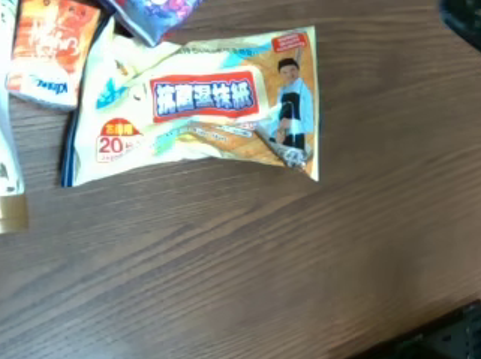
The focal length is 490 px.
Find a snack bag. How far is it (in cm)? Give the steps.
Location: (213, 99)
Endpoints: (81, 102), (318, 102)
Size in the image = 318 - 81 = 237 px
Real size ~ 18.8 cm
Depth = focal length * real size / size in the image = 490 * 18.8 / 237 = 38.9 cm
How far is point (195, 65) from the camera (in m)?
0.386
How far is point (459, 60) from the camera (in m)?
0.555
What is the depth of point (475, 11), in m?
0.222
